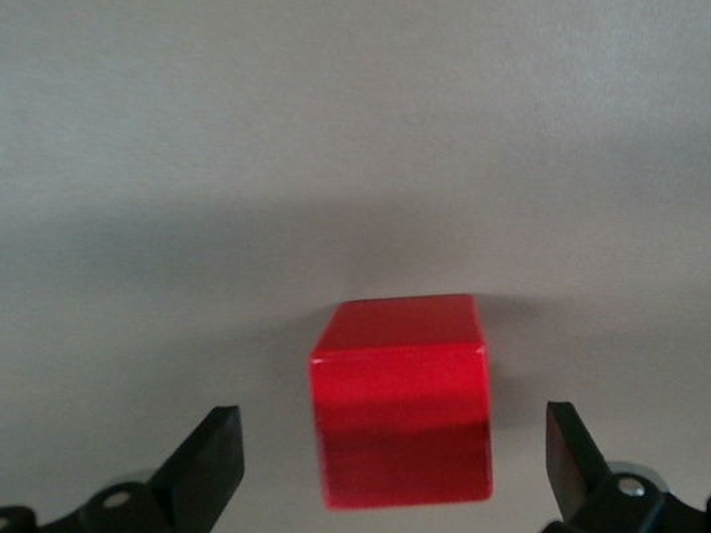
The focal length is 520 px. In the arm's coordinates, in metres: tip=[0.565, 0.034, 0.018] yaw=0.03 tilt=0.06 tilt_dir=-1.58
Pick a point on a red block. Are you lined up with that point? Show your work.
Red block: pixel (396, 363)
Spot straight below the gripper: (397, 414)
Gap right in the picture ≈ 0.002 m
Gap up in the picture ≈ 0.027 m
Picture right, in the arm's axes = (cos(yaw), sin(yaw)) = (cos(0.03), sin(0.03)) = (1.000, 0.030)
Picture up, in the arm's axes = (-sin(yaw), cos(yaw)) = (-0.030, 1.000)
Move = gap right * picture right + gap up * picture up = 0.002 * (1.000, 0.030) + 0.027 * (-0.030, 1.000) = (0.001, 0.027) m
Target = tip + move = (0.565, 0.034) + (0.001, 0.027) = (0.566, 0.061) m
Distance to move = sqrt(0.001^2 + 0.027^2) = 0.027 m
Lined up (within 0.02 m)? 0.027 >= 0.02, so no
